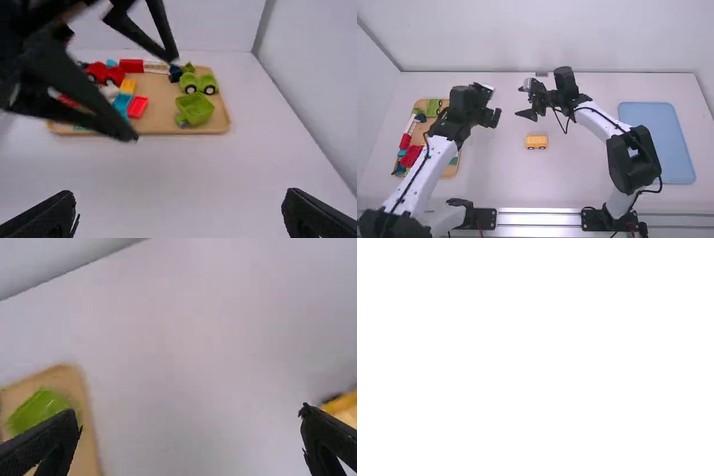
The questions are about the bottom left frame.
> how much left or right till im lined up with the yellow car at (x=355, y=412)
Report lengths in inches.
right by 7.1 inches
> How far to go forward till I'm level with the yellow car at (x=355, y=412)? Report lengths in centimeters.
~11.6 centimeters
